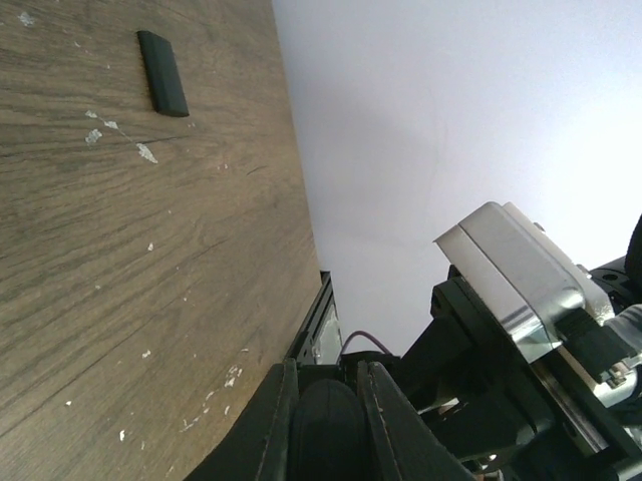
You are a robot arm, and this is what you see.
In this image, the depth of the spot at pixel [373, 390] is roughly 0.076m.
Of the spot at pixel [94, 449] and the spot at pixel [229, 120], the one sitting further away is the spot at pixel [229, 120].
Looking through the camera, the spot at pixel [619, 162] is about 0.654m away.
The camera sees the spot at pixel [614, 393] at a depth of 0.159m.
